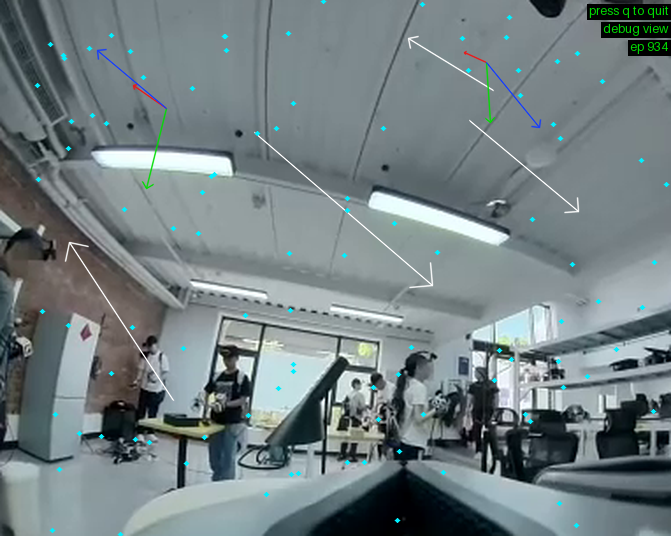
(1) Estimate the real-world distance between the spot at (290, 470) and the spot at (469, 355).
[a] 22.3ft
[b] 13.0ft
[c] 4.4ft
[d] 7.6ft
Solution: b
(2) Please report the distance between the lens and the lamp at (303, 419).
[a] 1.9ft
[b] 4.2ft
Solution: a
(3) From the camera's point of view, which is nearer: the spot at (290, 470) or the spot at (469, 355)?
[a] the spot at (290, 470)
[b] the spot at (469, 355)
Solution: a
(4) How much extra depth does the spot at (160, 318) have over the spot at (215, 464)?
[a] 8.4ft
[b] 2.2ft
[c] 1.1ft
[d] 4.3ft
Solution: a
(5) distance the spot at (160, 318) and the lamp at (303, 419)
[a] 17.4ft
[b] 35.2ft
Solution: a
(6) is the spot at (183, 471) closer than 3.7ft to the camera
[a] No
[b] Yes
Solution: a
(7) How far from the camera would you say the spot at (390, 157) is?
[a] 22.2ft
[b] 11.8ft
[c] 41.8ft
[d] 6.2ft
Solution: d
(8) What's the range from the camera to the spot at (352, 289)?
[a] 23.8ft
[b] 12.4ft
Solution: b
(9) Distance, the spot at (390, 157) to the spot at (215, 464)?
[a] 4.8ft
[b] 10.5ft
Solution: b
